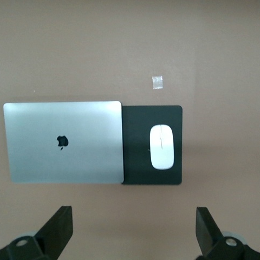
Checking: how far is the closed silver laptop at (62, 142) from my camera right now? 55.2 centimetres
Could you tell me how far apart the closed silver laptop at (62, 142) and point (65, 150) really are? 2.2 centimetres
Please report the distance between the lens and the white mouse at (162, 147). 53.0 centimetres
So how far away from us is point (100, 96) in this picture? 53.7 centimetres
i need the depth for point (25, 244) 10.8 centimetres
